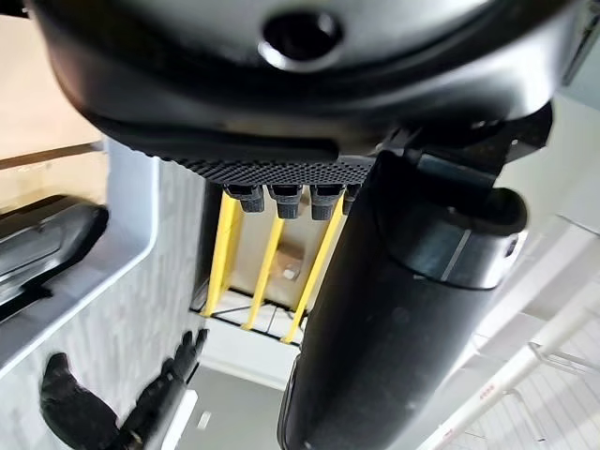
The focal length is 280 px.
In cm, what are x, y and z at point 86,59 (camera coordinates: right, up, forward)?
(-3.7, 2.9, 4.6)

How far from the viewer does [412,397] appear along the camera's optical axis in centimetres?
7.4

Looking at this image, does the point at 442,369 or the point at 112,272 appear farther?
the point at 112,272

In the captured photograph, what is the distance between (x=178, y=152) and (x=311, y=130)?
0.105 feet

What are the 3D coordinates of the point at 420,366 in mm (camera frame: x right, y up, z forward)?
(26, -32, 69)

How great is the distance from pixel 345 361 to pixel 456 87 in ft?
0.214

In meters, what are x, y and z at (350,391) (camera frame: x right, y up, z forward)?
(0.010, -0.042, 0.077)

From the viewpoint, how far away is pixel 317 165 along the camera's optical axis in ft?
0.275

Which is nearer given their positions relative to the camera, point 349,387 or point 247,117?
point 247,117

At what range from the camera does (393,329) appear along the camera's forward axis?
6.6cm

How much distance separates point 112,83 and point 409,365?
0.084 meters

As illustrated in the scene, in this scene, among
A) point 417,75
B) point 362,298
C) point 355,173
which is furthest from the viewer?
point 355,173

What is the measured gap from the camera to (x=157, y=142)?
61 mm

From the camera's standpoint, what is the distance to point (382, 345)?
0.225 ft

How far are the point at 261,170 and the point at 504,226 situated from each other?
0.064 meters

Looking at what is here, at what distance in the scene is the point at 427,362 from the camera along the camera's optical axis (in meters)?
0.069

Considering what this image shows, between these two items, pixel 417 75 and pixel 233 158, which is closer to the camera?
pixel 417 75

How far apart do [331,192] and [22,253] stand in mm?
483

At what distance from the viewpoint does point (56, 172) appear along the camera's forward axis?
418 millimetres

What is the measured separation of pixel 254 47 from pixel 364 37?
0.055 feet

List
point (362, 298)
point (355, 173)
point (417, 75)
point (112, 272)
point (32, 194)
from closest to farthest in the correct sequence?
1. point (417, 75)
2. point (362, 298)
3. point (355, 173)
4. point (32, 194)
5. point (112, 272)

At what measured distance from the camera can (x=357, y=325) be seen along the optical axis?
69 millimetres

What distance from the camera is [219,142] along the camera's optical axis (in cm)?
6.1
